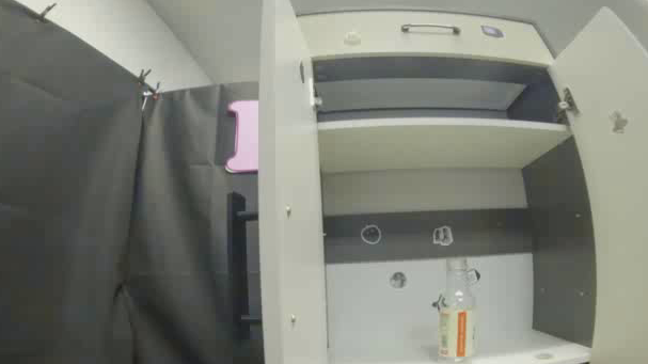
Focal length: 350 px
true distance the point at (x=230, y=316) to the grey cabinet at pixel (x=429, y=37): 96.4 centimetres
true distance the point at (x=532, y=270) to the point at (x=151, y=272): 109.6 centimetres
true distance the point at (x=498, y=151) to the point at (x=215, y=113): 96.2 centimetres
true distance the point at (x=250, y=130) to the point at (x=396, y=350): 92.9 centimetres
